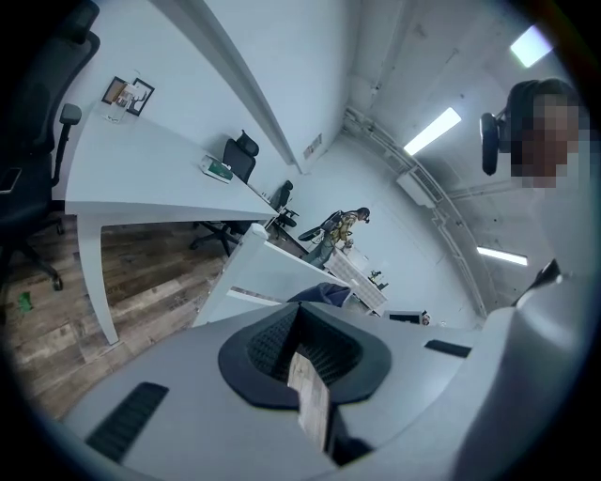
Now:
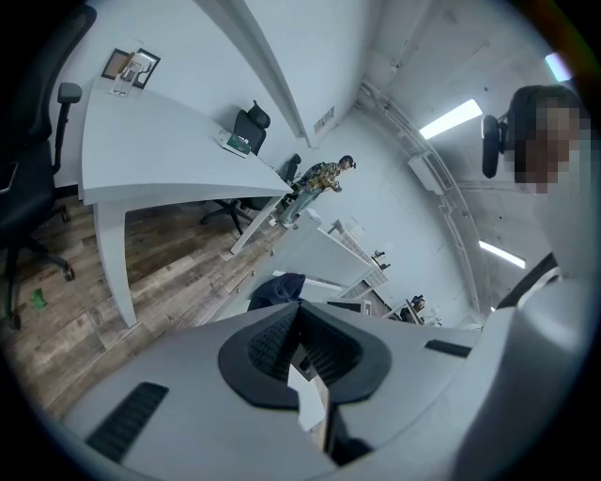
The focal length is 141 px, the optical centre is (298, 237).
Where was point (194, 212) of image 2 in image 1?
[185, 237]
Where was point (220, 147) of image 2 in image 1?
[202, 173]
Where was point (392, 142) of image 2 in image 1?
[379, 162]
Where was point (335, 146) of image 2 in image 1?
[326, 171]
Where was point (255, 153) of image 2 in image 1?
[244, 180]
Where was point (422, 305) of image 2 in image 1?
[426, 321]
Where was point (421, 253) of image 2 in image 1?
[419, 268]
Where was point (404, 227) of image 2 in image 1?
[399, 245]
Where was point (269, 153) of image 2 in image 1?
[262, 180]
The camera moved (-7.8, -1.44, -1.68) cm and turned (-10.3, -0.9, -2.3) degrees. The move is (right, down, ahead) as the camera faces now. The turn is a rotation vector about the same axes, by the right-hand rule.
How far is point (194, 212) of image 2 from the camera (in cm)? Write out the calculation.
Same point in image 1: (185, 237)
Lens distortion: too large to triangulate
Depth ≈ 111.0 cm
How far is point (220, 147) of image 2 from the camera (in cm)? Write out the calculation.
Same point in image 1: (202, 173)
Lens distortion: too large to triangulate
Depth ≈ 48.0 cm
